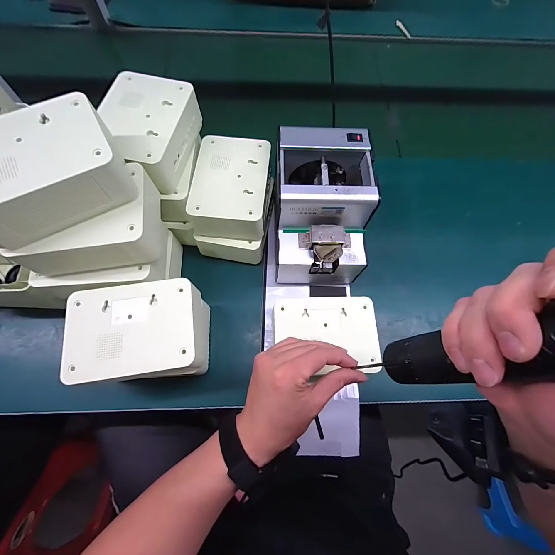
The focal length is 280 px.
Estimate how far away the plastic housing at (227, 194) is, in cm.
40.9
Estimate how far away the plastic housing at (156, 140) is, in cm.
36.4
